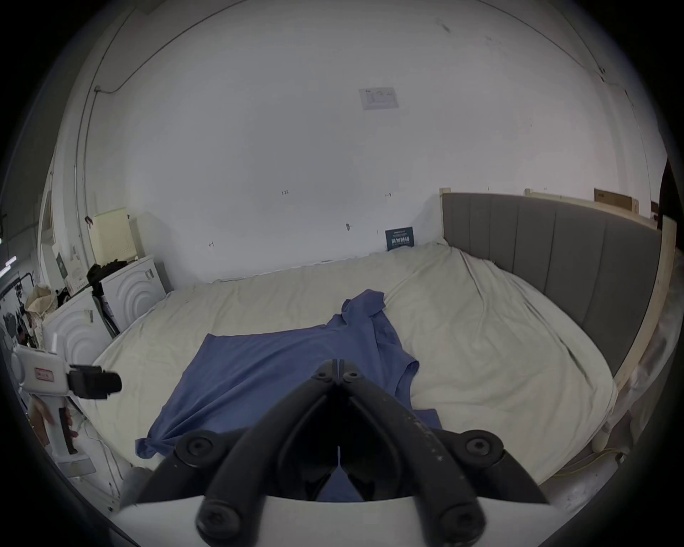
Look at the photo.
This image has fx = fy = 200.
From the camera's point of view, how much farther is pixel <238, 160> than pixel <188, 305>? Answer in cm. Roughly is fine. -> 16 cm
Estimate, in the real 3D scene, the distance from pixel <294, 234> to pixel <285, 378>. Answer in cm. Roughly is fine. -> 96 cm
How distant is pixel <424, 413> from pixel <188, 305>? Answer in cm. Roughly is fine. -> 115 cm
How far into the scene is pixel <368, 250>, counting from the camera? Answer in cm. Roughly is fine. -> 125 cm
